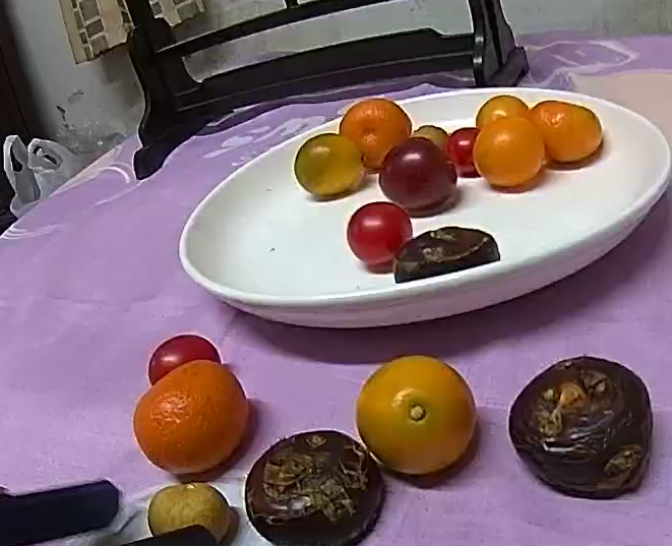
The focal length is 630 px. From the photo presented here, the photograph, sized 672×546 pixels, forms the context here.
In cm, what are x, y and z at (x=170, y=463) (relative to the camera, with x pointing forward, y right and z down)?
(21.3, -6.1, 6.5)

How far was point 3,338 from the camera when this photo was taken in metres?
0.393

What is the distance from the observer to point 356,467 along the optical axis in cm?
18.0

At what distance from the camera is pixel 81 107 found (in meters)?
1.578

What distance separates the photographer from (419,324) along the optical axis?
0.259 metres

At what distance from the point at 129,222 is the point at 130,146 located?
0.252 metres

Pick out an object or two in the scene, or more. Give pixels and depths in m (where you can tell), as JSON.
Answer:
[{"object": "small yellow-green fruit", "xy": [190, 509], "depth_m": 0.186}, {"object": "dark fruit", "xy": [582, 428], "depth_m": 0.162}, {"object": "white plate", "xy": [256, 281]}]

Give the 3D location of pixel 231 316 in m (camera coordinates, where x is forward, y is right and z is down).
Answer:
(0.312, -0.053, 0.020)

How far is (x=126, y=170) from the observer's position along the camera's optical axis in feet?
2.070

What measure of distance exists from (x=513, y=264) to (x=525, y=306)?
0.146 feet

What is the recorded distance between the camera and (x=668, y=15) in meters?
0.914

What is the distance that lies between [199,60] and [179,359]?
124.5cm

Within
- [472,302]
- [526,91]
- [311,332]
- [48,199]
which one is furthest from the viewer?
[48,199]

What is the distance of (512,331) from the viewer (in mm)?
239

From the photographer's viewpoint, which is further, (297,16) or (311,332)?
(297,16)

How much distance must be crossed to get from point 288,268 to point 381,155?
10.8 cm

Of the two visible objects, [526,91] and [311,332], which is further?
[526,91]

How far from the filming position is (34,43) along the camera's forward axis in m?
1.519
